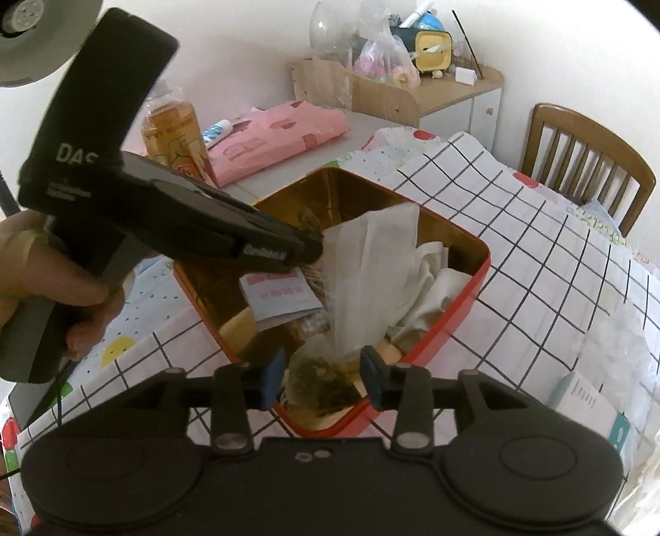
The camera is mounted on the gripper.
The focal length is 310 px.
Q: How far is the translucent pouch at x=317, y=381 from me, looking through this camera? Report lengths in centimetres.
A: approximately 19.5 centimetres
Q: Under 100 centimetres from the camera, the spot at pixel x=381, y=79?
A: yes
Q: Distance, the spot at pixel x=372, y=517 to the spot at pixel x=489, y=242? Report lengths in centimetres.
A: approximately 31.9 centimetres
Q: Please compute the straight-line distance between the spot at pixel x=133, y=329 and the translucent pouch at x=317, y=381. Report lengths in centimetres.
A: approximately 19.9 centimetres
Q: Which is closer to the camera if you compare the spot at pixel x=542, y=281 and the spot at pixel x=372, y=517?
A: the spot at pixel x=372, y=517
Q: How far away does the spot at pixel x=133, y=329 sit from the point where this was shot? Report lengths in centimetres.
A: approximately 26.3 centimetres
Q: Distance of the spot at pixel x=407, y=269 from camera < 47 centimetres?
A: yes
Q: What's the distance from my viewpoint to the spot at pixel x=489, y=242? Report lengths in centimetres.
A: approximately 29.6 centimetres
